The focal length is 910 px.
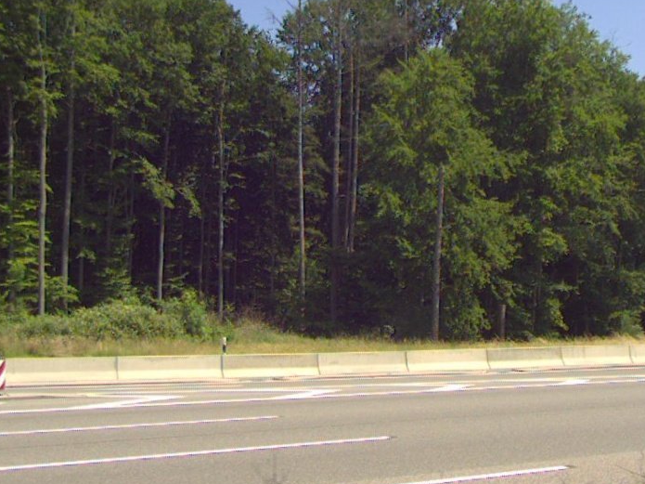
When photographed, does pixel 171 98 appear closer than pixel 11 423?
No

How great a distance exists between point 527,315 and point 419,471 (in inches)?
2451

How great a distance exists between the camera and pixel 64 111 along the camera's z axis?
213ft

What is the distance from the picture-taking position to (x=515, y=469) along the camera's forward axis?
9790 millimetres

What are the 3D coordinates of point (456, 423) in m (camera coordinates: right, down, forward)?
(2.11, 2.75, 14.41)

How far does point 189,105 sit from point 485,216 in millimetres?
25993

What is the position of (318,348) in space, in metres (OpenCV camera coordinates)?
(-0.15, 3.64, 32.06)

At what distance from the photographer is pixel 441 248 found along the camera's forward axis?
183ft

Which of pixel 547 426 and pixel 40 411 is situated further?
pixel 40 411

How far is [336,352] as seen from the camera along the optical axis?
106 ft

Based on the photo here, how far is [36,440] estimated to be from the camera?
1245 centimetres

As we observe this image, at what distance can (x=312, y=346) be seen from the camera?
31964 mm

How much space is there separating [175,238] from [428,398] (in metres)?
61.7

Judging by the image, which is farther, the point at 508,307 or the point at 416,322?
the point at 508,307

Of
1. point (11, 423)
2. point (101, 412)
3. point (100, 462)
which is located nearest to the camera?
point (100, 462)

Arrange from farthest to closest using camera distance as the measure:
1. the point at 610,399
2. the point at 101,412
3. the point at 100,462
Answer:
the point at 610,399 → the point at 101,412 → the point at 100,462

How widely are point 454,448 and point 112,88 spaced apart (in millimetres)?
58905

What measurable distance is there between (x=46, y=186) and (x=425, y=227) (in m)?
31.2

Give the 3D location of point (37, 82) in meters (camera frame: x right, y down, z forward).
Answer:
(-18.17, -9.76, 58.04)

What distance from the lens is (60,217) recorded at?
64544 mm

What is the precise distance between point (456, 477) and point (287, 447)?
9.87 feet

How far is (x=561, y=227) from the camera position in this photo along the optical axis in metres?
67.2

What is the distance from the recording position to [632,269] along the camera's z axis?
78.4 m
